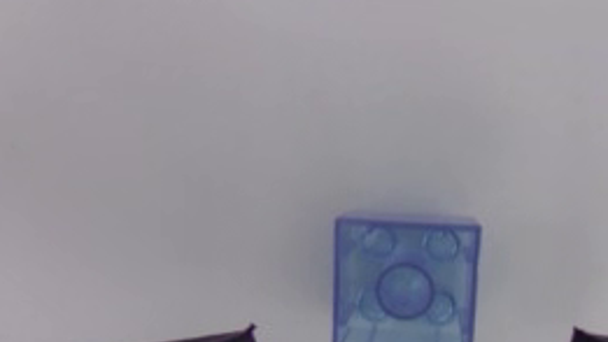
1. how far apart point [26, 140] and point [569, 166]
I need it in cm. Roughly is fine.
About 17 centimeters.
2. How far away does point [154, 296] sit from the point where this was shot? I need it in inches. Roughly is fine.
About 6 inches.
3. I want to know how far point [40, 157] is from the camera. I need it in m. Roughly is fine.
Its depth is about 0.16 meters.
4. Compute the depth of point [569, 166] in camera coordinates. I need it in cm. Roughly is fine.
12 centimeters from the camera.
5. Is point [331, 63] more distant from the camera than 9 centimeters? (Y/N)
Y
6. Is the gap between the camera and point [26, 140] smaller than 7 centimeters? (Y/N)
N
